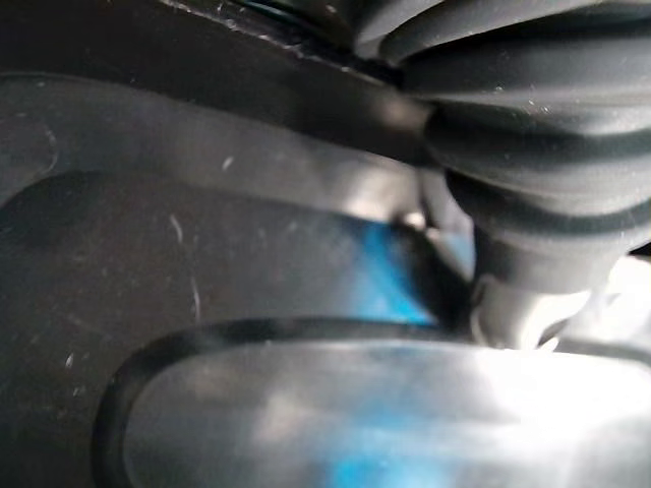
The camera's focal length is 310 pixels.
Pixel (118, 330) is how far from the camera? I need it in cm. 8.6 centimetres.
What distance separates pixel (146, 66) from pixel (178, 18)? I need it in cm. 1.4 centimetres.
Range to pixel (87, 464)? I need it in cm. 8.4 centimetres.
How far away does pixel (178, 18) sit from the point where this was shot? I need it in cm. 7.4 centimetres.
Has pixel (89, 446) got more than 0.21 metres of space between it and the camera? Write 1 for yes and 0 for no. 0
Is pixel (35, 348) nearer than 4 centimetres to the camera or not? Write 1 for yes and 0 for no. 0
